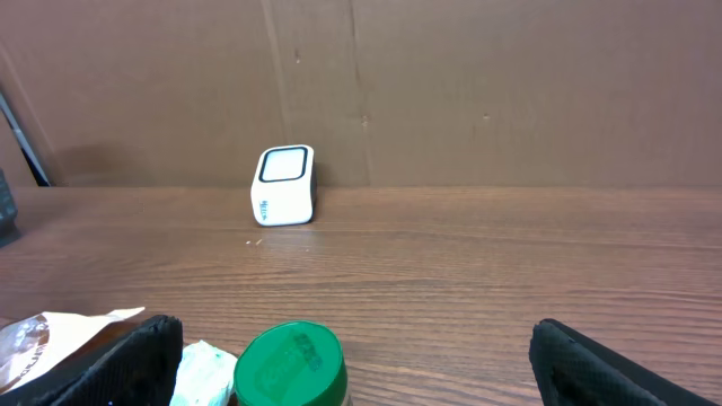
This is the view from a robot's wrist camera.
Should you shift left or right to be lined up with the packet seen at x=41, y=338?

left

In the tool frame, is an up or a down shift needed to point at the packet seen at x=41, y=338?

down

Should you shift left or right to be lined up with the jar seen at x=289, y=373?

left

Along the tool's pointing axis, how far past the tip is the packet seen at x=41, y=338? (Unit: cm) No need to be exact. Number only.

17

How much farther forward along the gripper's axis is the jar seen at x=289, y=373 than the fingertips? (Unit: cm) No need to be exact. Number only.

8

